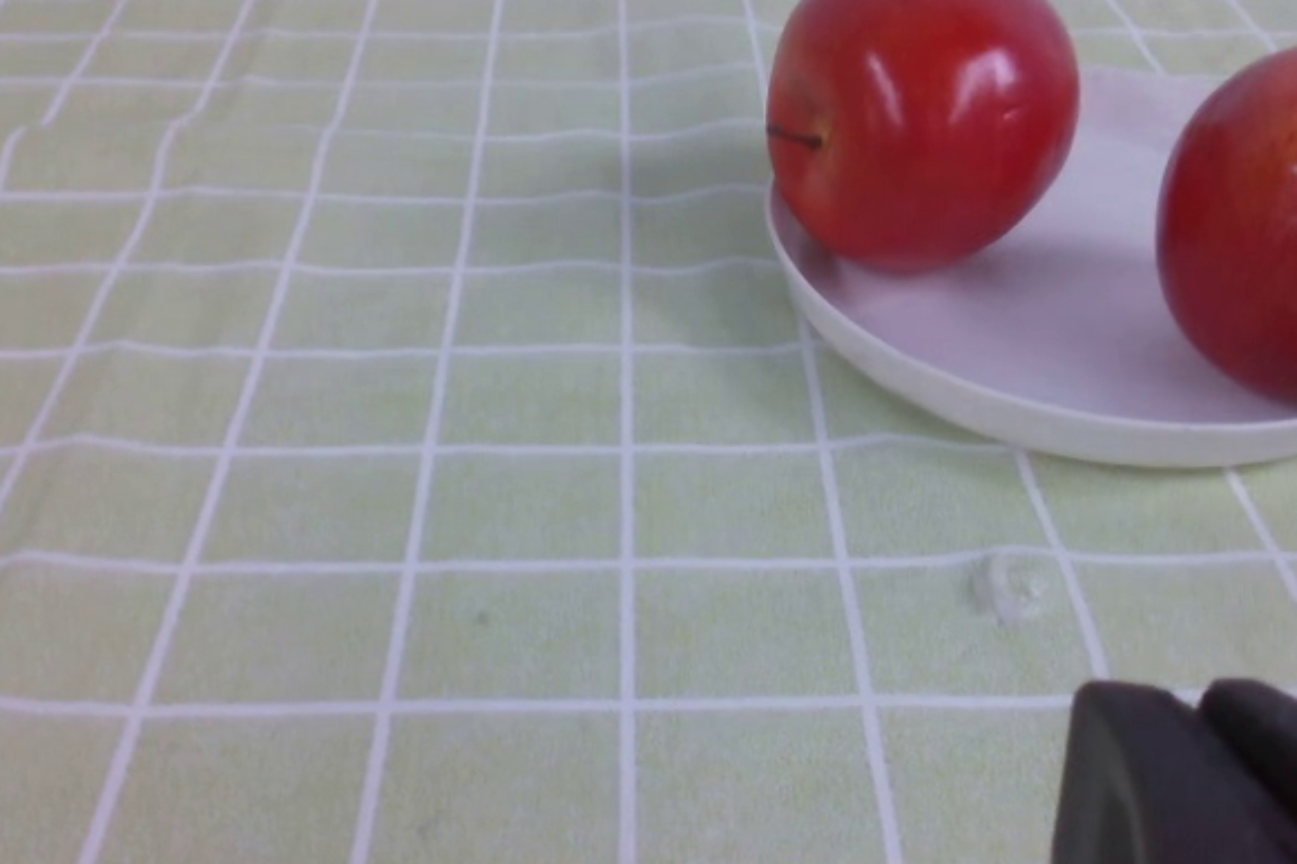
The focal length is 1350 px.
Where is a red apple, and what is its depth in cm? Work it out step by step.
Pixel: (923, 94)
Opposite edges: (766, 110), (1077, 110)
Apparent span = 1077 - 766 = 311 px
True span ≈ 7.9 cm
Depth = focal length × true span / apparent span = 1350 × 7.9 / 311 = 34.3 cm
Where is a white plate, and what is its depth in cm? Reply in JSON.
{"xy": [1041, 344], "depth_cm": 35.5}
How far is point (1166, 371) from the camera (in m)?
0.346
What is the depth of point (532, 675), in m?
0.273
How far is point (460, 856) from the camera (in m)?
0.242
